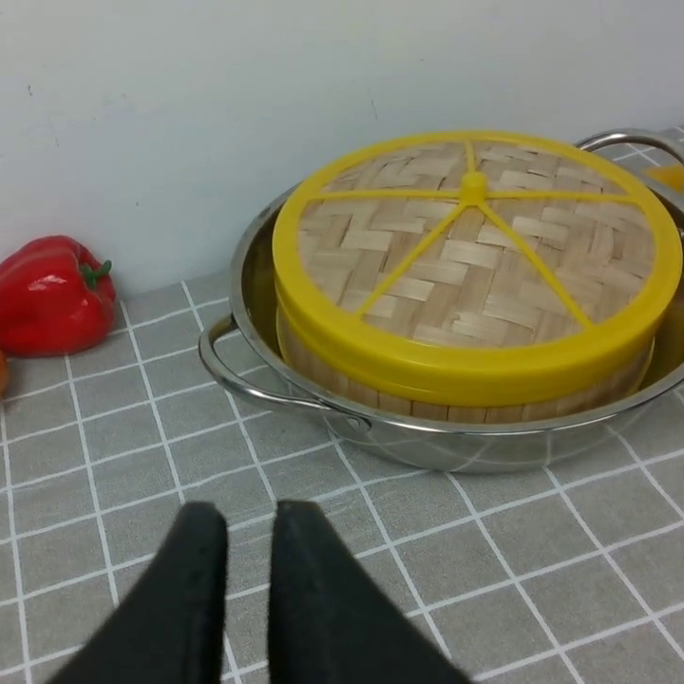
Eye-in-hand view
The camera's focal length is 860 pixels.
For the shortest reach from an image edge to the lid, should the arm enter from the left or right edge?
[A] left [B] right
[B] right
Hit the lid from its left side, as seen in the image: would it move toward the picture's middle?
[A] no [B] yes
[A] no
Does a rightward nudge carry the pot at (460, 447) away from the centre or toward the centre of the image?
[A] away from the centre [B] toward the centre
[A] away from the centre
